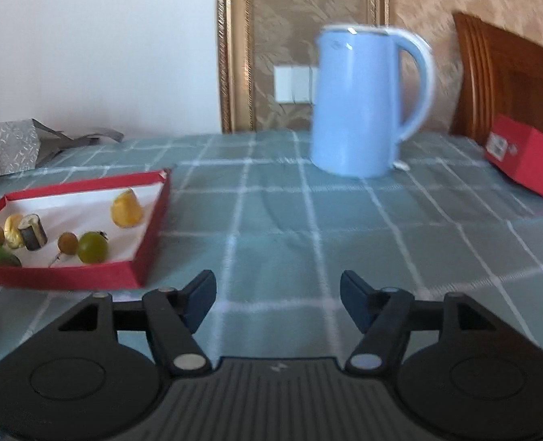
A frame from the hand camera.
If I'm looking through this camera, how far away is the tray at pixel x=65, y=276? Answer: ~23.1 cm
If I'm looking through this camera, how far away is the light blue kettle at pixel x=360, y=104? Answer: ~40.9 cm
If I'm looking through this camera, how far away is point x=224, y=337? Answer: ~21.6 cm
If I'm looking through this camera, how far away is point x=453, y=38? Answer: ~63.6 cm
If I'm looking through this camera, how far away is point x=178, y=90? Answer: ~75.5 cm
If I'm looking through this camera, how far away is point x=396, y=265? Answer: ~27.7 cm
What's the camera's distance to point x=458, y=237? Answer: ~30.7 cm
